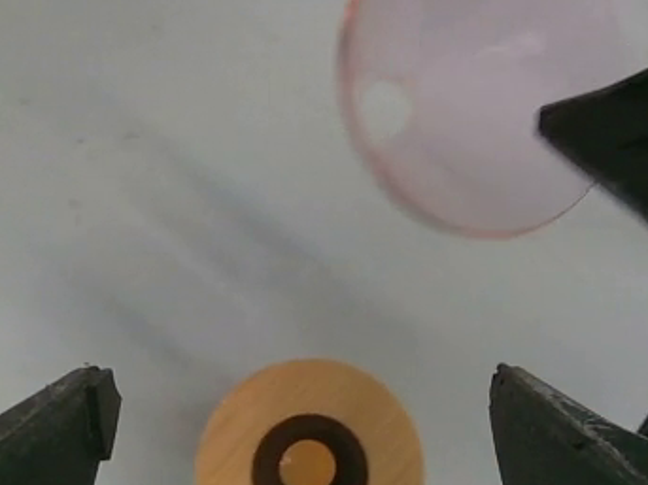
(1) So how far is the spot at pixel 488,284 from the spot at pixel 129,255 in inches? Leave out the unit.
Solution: 10.4
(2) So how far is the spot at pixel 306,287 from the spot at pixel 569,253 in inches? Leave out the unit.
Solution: 7.8
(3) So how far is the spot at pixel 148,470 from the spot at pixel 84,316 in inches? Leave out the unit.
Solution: 4.7
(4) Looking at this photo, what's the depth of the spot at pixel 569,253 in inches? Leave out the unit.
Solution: 21.9
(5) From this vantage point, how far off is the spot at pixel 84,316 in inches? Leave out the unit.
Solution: 20.5
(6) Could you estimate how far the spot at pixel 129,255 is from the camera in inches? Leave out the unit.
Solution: 20.9
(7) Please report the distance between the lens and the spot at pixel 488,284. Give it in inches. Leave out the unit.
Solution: 21.6
